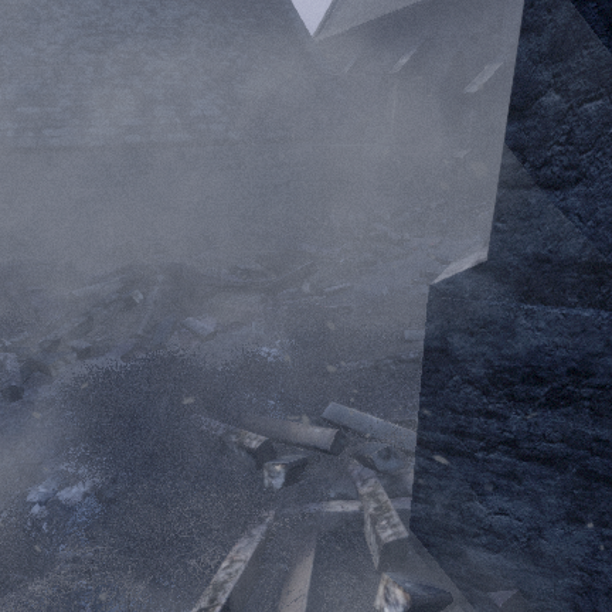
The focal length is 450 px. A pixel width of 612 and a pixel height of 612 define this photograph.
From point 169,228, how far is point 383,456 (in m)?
12.6

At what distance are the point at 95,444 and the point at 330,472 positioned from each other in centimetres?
240

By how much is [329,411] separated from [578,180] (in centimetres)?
304

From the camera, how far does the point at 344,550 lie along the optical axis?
293cm

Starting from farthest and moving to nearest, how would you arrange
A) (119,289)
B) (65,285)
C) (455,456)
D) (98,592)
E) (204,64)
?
1. (204,64)
2. (65,285)
3. (119,289)
4. (98,592)
5. (455,456)

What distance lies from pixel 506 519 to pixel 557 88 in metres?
1.84

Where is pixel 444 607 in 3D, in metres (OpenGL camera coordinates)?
(0.76, -1.67, -2.39)

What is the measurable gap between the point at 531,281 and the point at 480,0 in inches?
709

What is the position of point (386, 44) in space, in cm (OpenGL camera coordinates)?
(331, 1094, -2070)

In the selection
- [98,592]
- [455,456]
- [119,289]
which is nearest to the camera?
[455,456]

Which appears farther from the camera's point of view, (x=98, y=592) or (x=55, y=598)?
(x=98, y=592)

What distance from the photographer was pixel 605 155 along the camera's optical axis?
5.32 ft

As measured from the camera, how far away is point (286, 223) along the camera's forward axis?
52.5 feet

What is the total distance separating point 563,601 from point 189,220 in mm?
14048

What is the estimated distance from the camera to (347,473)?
12.1ft

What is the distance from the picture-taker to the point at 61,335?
6.45m

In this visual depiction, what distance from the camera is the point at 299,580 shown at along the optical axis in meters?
2.68

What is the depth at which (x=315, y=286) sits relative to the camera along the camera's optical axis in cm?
870

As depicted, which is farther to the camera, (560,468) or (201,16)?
(201,16)

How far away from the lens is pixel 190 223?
14665mm

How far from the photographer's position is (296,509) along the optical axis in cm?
328

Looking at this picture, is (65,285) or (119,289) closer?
(119,289)

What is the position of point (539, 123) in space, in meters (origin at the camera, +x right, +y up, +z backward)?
(0.79, 0.61, -1.68)
